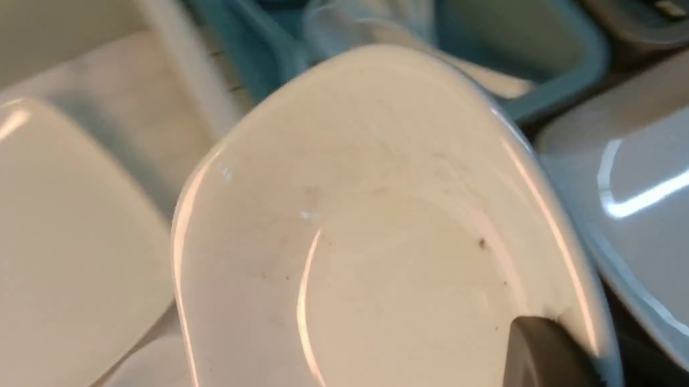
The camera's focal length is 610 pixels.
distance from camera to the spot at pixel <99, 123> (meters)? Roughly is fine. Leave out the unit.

0.51

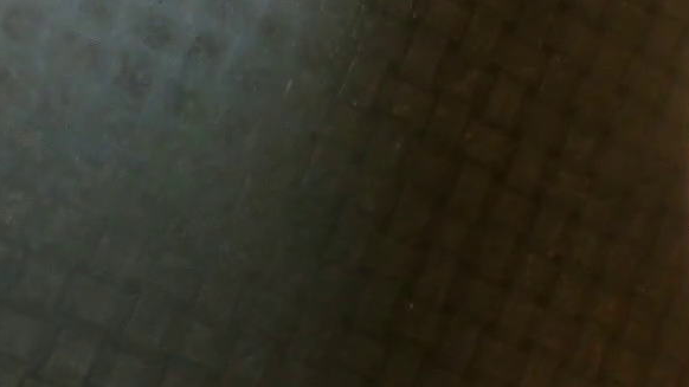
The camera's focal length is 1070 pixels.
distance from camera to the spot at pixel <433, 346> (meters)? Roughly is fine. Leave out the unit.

0.22

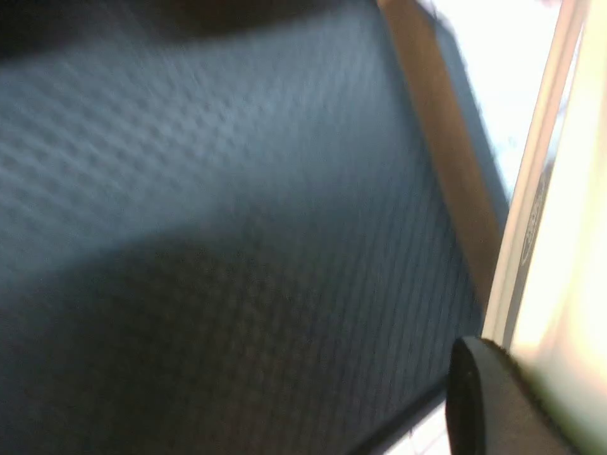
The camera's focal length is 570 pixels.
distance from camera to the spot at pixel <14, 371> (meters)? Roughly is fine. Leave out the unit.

0.25

